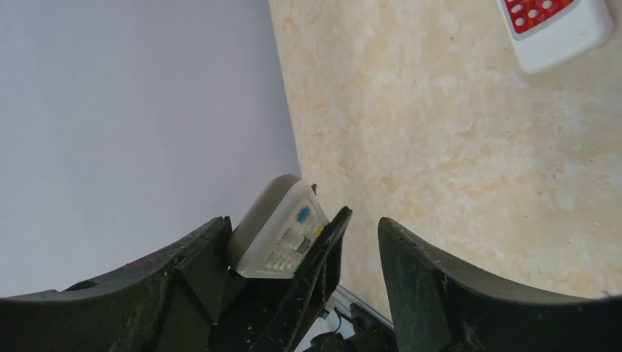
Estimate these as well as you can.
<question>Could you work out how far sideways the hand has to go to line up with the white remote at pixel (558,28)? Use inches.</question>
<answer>6.7 to the right</answer>
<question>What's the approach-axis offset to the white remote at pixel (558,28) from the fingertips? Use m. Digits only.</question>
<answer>0.132</answer>
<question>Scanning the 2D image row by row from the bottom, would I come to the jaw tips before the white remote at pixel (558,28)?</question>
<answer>yes</answer>
